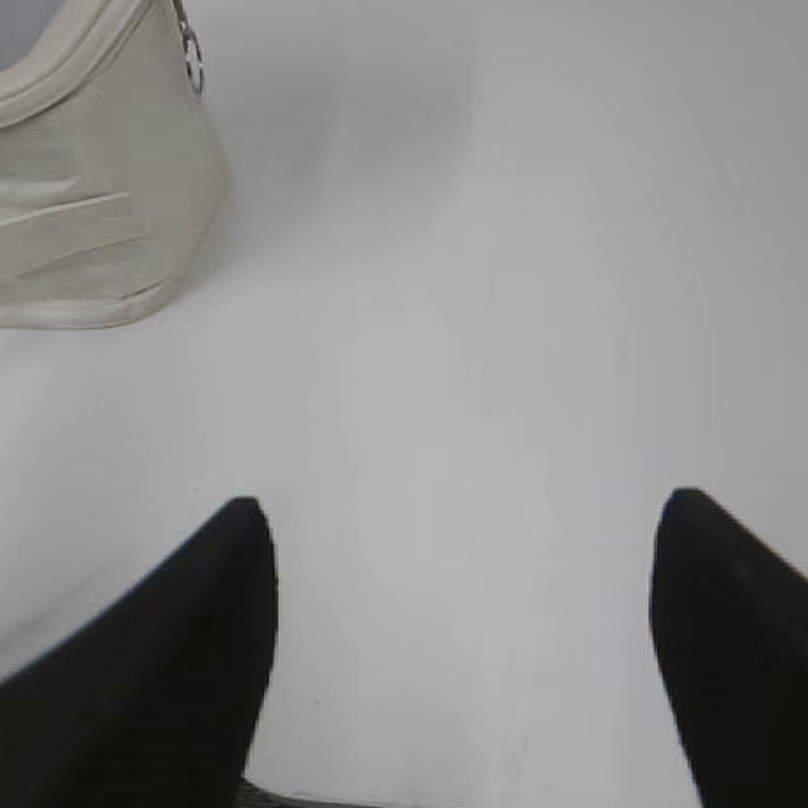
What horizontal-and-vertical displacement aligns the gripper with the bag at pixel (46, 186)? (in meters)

left: 0.162, up: 0.001

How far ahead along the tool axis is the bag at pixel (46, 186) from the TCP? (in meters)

0.254

